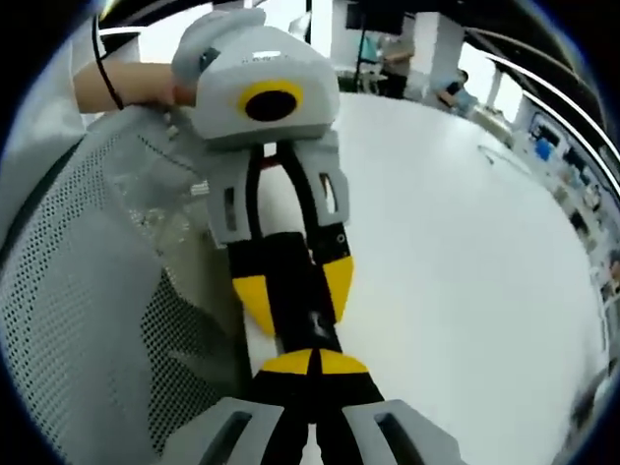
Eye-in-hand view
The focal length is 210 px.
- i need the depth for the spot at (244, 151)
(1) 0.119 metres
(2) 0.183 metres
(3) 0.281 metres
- 1
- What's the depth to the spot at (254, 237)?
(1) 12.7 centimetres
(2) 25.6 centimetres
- 1
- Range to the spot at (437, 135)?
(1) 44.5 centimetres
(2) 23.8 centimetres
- 1
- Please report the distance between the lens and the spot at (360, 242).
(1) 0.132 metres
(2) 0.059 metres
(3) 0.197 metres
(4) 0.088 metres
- 3
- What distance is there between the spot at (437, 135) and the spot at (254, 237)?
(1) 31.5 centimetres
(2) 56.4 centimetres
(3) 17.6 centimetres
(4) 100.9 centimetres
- 2
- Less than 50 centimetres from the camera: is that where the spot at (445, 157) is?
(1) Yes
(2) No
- 1
